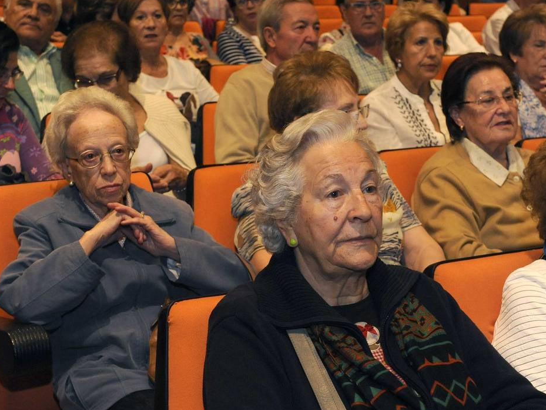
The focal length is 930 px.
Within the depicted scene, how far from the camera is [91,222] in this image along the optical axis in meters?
2.13

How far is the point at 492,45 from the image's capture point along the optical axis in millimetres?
5645

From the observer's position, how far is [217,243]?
220cm

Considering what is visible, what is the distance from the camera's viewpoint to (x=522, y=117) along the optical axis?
365cm

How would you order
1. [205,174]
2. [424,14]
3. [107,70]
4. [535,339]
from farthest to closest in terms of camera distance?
[424,14] → [107,70] → [205,174] → [535,339]

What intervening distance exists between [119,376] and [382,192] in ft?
2.18

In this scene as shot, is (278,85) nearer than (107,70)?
Yes

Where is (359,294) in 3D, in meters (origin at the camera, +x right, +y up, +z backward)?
(0.16, -0.16, -1.72)

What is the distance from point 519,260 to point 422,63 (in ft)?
5.60

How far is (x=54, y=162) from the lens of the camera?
2.22m

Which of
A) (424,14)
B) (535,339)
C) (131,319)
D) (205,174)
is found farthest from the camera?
(424,14)

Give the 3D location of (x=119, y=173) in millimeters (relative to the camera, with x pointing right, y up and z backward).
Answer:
(-356, 73, -2145)

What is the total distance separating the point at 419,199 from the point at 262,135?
0.81 metres

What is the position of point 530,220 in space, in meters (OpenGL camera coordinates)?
(0.71, -0.04, -2.62)

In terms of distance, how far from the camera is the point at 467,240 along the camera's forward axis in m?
2.48

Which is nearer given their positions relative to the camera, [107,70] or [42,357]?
[42,357]

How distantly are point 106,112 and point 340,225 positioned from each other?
2.69 feet

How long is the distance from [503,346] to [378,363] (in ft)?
1.14

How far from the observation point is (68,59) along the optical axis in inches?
119

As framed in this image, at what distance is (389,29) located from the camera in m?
3.84

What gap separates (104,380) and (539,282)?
89cm

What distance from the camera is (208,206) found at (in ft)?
8.14

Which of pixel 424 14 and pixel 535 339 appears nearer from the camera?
pixel 535 339
